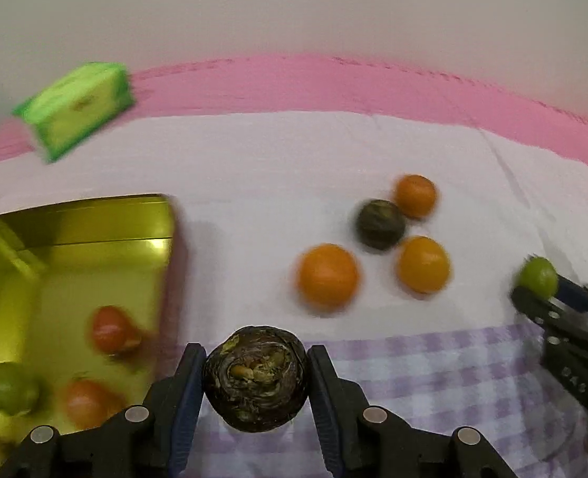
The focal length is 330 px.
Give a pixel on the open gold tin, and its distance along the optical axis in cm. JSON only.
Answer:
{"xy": [52, 226], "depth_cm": 19.2}

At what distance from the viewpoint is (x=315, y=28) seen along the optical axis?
38.2 centimetres

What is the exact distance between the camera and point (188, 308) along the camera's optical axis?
0.628 feet

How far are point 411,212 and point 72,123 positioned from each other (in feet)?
1.145

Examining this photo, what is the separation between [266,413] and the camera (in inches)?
3.77

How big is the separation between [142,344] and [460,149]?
1.129 feet

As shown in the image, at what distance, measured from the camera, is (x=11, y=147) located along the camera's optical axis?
1.018 ft

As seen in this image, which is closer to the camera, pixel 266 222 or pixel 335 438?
pixel 335 438

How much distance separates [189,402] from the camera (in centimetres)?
8.1

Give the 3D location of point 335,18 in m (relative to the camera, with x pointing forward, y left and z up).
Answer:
(0.370, -0.067, 0.304)

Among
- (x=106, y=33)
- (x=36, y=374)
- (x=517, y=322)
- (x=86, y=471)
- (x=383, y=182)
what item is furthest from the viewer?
(x=106, y=33)

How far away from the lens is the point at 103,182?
25.8 cm

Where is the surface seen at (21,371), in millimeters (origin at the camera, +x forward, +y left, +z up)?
(139, 172, -82)

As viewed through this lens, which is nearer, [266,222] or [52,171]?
[266,222]

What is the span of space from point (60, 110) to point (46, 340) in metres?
0.243

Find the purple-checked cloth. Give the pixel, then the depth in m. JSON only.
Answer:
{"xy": [411, 385], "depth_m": 0.169}

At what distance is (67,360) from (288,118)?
0.953ft

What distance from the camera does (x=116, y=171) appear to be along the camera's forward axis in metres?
0.267

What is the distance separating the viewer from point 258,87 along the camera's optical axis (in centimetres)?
35.7
